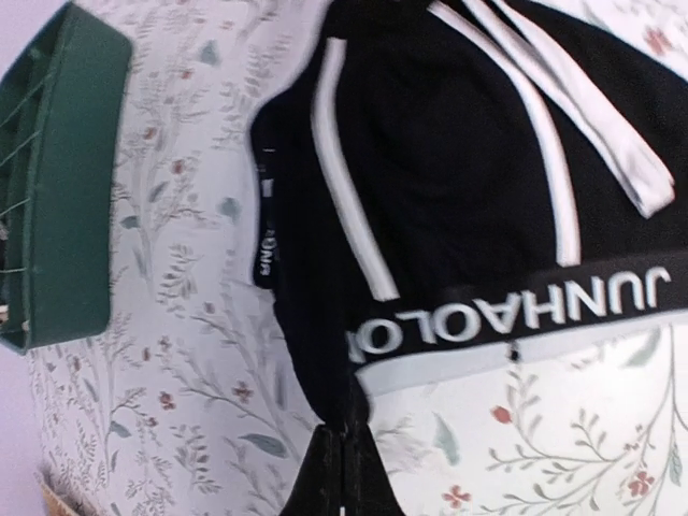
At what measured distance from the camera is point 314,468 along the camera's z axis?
0.227ft

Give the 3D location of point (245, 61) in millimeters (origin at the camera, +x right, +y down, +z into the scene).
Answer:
(-66, -131, 223)

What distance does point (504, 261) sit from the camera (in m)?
0.16

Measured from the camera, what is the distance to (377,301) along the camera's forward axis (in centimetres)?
17.7

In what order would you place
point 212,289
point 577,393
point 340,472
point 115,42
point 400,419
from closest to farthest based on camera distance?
point 340,472, point 577,393, point 400,419, point 212,289, point 115,42

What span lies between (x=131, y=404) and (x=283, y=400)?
0.16 meters

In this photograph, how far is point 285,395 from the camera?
0.658 feet

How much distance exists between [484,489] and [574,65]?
8.73 inches

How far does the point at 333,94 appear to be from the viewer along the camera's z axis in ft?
0.62

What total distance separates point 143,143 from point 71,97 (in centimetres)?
7.6

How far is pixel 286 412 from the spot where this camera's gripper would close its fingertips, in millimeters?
119

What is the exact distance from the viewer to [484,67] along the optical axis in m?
0.16

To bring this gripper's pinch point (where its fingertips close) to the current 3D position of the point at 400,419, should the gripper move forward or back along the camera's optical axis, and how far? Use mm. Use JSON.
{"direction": "forward", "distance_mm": 81}

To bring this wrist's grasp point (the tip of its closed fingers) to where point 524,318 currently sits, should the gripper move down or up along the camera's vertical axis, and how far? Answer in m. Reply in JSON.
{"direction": "up", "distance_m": 0.022}

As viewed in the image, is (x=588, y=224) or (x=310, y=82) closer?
(x=588, y=224)

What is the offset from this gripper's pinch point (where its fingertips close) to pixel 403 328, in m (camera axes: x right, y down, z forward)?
(0.030, -0.016, 0.078)

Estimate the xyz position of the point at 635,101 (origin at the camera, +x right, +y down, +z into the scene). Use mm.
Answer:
(146, -75, 130)

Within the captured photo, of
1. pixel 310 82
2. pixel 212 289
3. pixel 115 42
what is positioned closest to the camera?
pixel 310 82

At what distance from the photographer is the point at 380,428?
0.585ft

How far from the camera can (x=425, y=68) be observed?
17.2 cm

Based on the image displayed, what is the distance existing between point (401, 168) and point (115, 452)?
1.158ft

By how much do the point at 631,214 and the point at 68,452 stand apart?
569mm

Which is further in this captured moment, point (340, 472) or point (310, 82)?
point (310, 82)

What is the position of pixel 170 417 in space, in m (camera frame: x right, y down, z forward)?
(-0.129, 0.125, 0.239)

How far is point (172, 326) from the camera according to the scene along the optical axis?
0.24 meters

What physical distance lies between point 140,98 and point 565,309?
344 mm

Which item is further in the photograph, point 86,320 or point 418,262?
point 86,320
